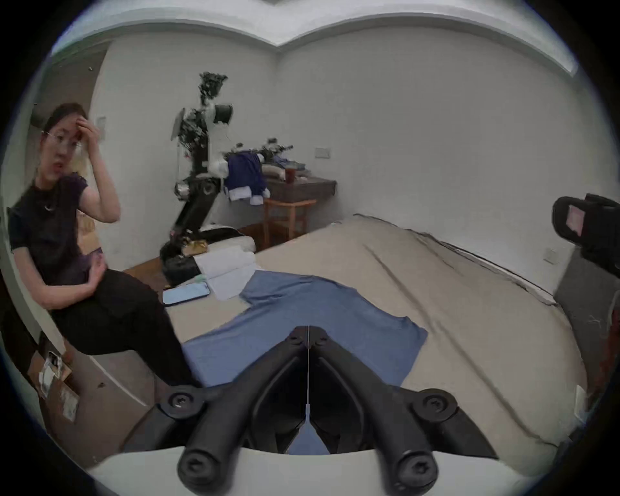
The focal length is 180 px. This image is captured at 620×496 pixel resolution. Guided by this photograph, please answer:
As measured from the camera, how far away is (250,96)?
145.4 cm

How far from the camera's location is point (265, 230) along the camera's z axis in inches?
63.50

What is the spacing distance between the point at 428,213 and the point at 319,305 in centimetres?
115.1

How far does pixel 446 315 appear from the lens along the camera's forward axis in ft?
1.63

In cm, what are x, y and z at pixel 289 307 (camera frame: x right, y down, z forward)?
(-6.2, 17.2, 51.7)

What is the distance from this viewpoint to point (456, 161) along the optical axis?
3.003 ft

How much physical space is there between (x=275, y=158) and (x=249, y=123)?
694 mm

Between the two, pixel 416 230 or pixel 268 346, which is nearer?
pixel 268 346

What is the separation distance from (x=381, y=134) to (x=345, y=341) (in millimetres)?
1441

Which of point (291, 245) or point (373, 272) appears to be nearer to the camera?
point (373, 272)

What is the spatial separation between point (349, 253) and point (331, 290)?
299mm

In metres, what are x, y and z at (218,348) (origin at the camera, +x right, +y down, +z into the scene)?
(-0.217, 0.235, 0.357)

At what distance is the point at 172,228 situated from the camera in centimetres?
99.7

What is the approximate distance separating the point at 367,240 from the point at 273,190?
2.411 feet

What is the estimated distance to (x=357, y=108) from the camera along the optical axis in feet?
3.97

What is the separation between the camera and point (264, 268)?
2.253 ft

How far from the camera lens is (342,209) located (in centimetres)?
165.0

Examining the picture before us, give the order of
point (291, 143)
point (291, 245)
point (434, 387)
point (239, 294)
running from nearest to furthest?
point (434, 387)
point (239, 294)
point (291, 245)
point (291, 143)

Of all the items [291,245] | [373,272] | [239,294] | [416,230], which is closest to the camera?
[239,294]

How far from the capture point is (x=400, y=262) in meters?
0.82

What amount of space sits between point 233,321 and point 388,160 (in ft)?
4.72

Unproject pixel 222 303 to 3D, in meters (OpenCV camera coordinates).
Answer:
(-0.264, 0.163, 0.495)

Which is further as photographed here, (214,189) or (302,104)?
(302,104)
